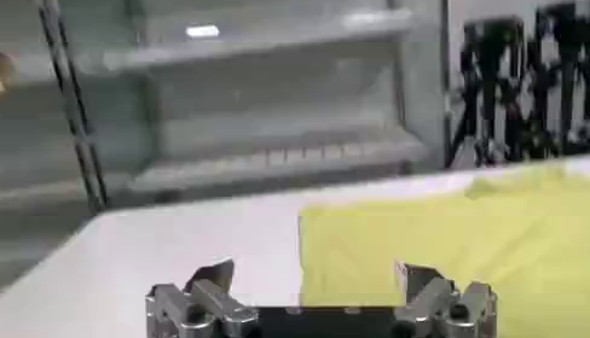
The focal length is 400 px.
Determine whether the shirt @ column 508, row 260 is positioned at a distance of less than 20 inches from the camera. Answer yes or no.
Yes
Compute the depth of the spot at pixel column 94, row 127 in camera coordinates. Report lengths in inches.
About 43.2 inches
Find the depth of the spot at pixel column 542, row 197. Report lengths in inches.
About 22.0 inches
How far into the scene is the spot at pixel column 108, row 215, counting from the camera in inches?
About 29.0 inches
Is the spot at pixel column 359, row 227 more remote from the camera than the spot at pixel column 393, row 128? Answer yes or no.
No
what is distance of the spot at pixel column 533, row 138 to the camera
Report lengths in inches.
About 50.4 inches
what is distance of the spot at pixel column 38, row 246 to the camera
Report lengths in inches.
About 62.5 inches
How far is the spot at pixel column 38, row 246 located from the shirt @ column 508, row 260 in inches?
About 68.2 inches
